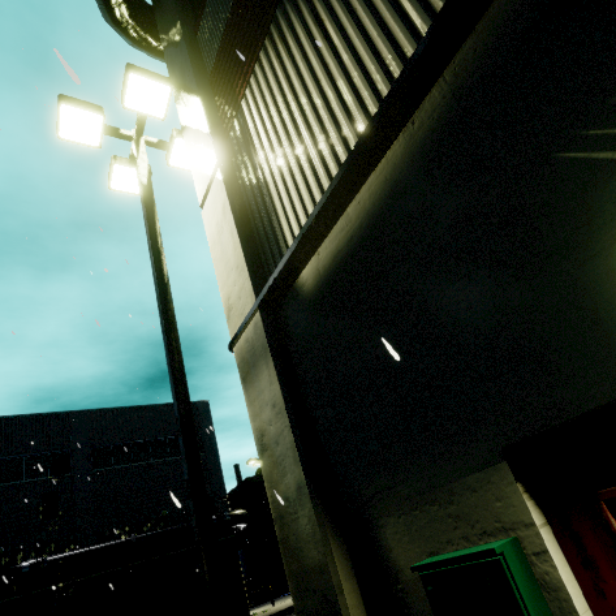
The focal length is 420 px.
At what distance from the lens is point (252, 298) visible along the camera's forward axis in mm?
5165

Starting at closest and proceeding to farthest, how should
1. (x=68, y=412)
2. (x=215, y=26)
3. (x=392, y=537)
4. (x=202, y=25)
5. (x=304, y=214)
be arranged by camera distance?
(x=392, y=537) < (x=304, y=214) < (x=215, y=26) < (x=202, y=25) < (x=68, y=412)

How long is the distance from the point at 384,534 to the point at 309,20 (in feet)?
16.9

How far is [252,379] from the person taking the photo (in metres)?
5.08

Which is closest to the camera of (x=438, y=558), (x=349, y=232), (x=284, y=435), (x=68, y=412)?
(x=438, y=558)

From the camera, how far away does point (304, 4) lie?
4.85 meters

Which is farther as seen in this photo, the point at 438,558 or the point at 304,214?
the point at 304,214

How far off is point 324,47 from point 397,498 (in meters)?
4.33

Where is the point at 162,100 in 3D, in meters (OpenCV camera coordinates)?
(-2.46, -3.49, 7.82)

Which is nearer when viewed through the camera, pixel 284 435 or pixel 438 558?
pixel 438 558

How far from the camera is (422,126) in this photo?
323cm

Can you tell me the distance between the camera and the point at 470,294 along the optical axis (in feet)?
9.00

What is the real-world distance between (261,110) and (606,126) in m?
4.39

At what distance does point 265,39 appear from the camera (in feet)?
18.5

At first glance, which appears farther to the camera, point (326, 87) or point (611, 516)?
point (326, 87)

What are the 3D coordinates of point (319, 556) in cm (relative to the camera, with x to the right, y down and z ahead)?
(11, 234, 368)

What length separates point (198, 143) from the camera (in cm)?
707

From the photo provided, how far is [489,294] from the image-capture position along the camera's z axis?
262 cm

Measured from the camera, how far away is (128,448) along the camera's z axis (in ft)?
91.9

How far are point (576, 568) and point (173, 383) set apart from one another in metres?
4.85

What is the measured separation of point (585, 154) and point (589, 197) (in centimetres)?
23

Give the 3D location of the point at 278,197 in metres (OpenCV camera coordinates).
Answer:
(-0.34, -1.28, 5.17)

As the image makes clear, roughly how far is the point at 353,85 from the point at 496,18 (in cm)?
149
